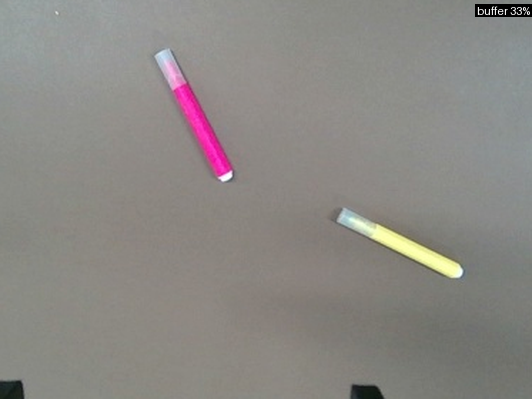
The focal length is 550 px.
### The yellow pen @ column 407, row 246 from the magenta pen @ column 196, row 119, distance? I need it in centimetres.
23.4

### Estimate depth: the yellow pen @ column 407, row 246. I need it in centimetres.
53.8

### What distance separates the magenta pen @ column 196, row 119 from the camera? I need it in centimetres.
50.8

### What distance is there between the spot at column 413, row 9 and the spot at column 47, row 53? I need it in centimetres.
33.8

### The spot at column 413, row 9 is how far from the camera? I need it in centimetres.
50.5

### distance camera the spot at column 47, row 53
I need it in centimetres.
50.0

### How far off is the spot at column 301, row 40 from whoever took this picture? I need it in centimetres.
50.7

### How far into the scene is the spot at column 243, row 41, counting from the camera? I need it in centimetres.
50.5

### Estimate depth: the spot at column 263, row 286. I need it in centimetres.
55.3

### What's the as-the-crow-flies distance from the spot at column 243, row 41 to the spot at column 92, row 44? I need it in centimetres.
14.0

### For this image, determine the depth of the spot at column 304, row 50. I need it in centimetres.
50.9

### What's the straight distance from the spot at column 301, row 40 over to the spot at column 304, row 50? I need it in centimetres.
0.9

